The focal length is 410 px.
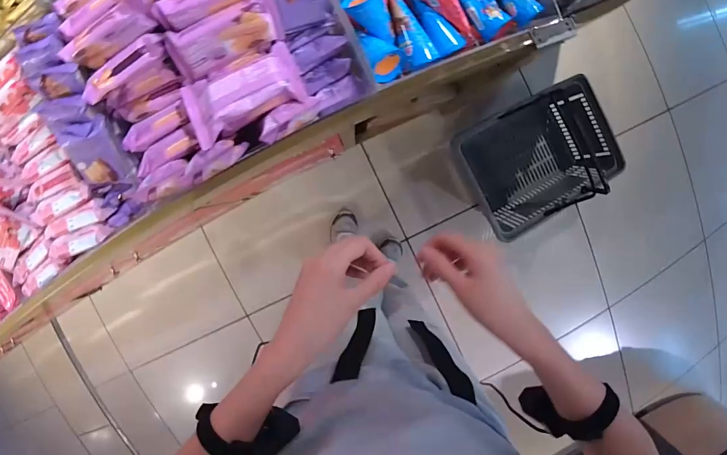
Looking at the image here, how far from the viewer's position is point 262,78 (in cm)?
40.0

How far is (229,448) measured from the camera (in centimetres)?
31.7

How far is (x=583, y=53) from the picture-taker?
1.333 m

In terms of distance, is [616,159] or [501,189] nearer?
[616,159]

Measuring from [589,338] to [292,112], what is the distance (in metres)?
1.570

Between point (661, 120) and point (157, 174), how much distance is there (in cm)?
180.9

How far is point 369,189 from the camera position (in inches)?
52.58

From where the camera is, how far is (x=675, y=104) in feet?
4.496

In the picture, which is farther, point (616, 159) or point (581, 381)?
point (616, 159)

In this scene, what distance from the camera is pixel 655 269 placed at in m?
1.411

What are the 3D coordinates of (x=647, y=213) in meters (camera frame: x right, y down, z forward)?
(1.144, -0.060, 1.371)

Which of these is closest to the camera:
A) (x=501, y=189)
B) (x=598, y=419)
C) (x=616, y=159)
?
(x=598, y=419)

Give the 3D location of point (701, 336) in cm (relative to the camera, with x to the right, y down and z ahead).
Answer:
(169.6, 55.5, 149.7)

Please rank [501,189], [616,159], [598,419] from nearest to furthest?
1. [598,419]
2. [616,159]
3. [501,189]

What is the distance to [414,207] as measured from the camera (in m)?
1.328

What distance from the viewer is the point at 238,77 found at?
40.0 centimetres

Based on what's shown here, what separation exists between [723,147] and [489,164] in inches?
53.96

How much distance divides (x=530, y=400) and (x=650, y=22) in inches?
72.34

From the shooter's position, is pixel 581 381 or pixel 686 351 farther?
pixel 686 351

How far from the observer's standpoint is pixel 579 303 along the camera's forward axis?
1452 millimetres

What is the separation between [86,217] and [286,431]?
1.243 feet

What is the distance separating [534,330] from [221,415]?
0.909 feet

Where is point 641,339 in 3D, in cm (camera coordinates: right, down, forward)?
(122.6, 50.1, 146.4)
